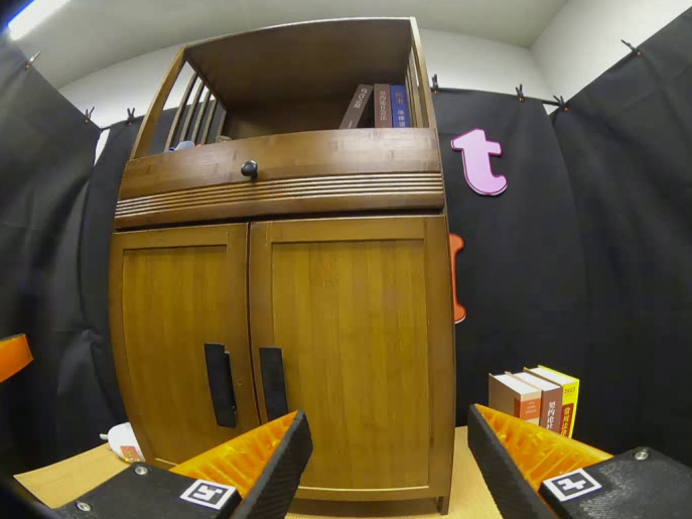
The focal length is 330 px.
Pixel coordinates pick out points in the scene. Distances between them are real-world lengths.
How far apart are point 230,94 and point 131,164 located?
522 millimetres

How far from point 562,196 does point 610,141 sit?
1.075 feet

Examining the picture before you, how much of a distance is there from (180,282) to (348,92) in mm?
804

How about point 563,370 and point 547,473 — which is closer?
point 547,473

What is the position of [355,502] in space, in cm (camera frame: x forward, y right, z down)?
(46.2, -0.2, 54.3)

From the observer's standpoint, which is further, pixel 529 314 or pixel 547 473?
pixel 529 314

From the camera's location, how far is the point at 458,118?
1.062m

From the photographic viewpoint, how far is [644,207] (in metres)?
0.680

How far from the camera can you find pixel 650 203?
0.656m

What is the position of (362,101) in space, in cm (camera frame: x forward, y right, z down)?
(71.4, 3.0, -44.8)

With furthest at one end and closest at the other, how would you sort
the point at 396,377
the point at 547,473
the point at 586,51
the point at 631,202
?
1. the point at 586,51
2. the point at 631,202
3. the point at 396,377
4. the point at 547,473

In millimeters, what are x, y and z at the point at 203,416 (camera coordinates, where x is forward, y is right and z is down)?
(432, -241, 288)

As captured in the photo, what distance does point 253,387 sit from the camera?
434mm

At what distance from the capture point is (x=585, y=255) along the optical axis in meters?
0.912

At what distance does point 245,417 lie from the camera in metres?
0.428

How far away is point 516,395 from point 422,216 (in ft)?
1.260

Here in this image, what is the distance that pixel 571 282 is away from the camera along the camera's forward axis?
895 millimetres

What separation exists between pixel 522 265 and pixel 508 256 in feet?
0.198

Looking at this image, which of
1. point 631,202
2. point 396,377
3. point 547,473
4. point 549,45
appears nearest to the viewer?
point 547,473

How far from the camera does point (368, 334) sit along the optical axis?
430mm

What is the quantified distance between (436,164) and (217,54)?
713 mm

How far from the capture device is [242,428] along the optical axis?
425 millimetres

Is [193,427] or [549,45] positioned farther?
[549,45]
